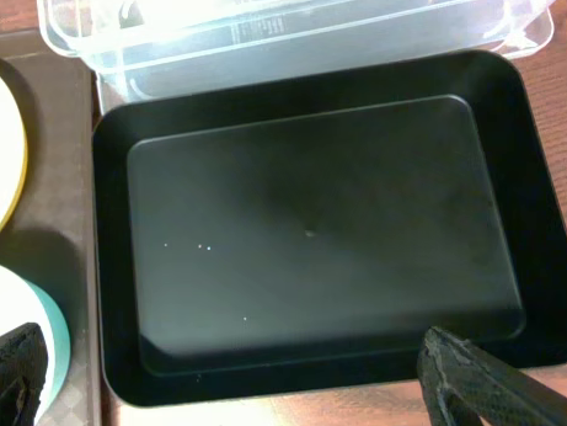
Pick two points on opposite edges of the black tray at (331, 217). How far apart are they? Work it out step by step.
Real size ≈ 27.0 cm
Edge pixels: (98, 251), (556, 203)
Apparent size = √((556 - 98)² + (251 - 203)²) = 461 px
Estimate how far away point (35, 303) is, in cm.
24.0
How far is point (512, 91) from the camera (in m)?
0.244
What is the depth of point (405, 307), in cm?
25.8
